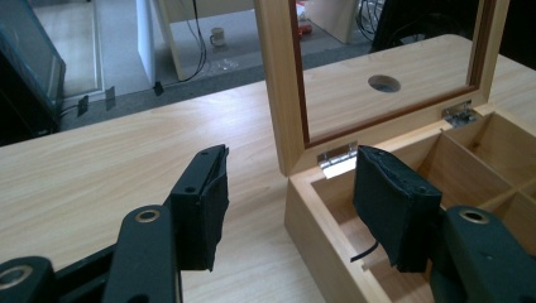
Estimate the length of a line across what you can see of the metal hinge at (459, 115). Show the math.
Real size ≈ 2.0 cm
Opposite edges: (455, 105), (463, 125)
Size in the image = √((463 − 455)² + (125 − 105)²) = 22 px
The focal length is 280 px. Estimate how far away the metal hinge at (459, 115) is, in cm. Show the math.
Depth = focal length × real size / size in the image = 280 × 2.0 / 22 = 25.5 cm
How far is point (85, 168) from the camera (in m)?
0.310
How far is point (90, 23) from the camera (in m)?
2.173
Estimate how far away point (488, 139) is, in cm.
27.3
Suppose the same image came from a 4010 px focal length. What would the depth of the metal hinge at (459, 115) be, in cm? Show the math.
Depth = focal length × real size / size in the image = 4010 × 2.0 / 22 = 364.5 cm
